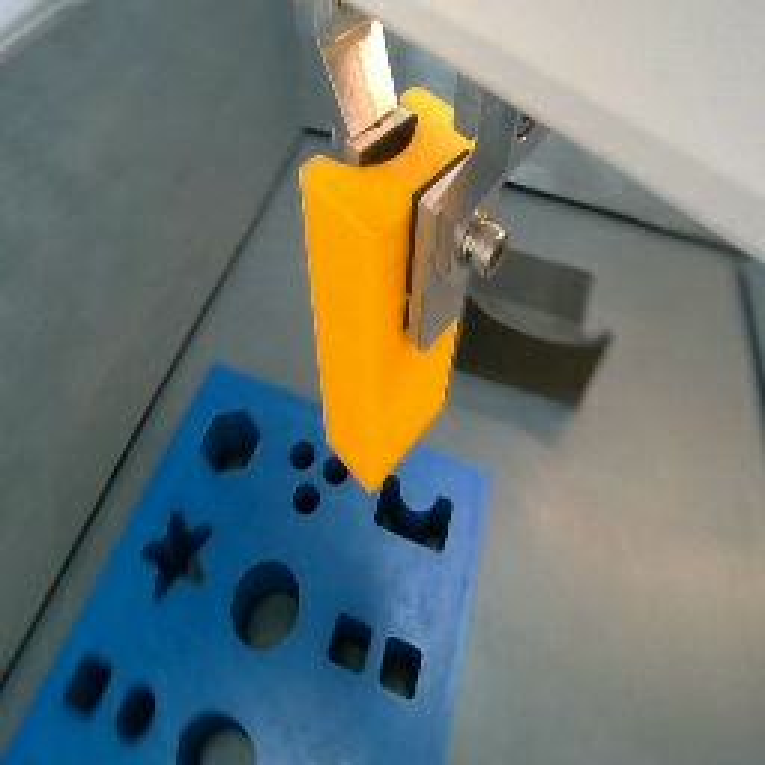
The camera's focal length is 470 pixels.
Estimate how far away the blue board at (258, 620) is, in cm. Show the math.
Actual span: about 22.3 cm
Opposite edges: (113, 562), (451, 698)
Apparent span = sqrt((451 - 113)^2 + (698 - 562)^2) = 364 px
Distance from the camera = focal length * actual span / apparent span = 470 * 22.3 / 364 = 28.8 cm
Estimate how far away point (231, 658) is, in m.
0.278
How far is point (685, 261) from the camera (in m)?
0.524
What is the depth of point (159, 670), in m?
0.273
